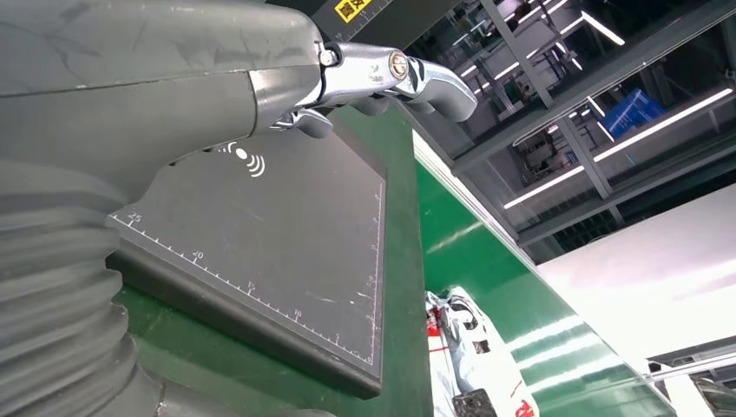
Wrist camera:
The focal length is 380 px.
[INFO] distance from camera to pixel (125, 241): 23.2cm
